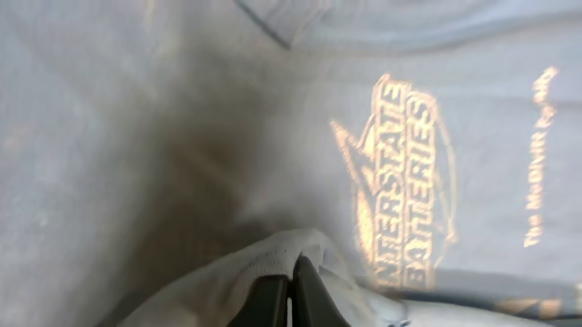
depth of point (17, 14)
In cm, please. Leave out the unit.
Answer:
12.4
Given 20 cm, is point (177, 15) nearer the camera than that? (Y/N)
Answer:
Y
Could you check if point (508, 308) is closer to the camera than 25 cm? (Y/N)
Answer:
Y
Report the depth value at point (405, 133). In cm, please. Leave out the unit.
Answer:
14.7
